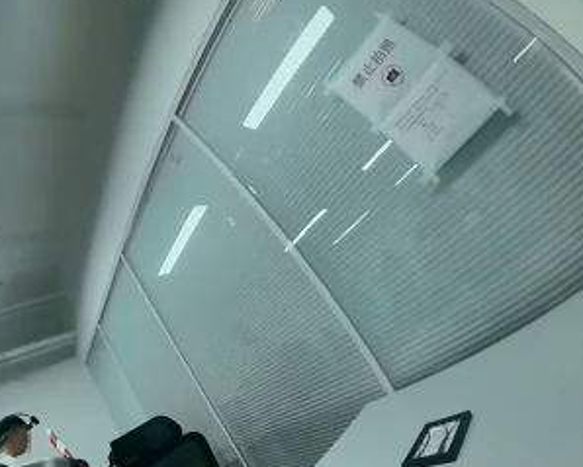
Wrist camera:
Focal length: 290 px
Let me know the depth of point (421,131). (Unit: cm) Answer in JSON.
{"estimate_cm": 99.5}
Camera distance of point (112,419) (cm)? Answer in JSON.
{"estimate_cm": 251.1}
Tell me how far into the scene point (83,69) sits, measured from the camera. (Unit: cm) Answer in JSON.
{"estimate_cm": 202.6}
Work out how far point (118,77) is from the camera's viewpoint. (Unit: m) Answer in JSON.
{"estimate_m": 1.824}
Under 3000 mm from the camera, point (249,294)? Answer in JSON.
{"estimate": true}
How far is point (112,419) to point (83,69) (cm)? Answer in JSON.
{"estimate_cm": 365.0}
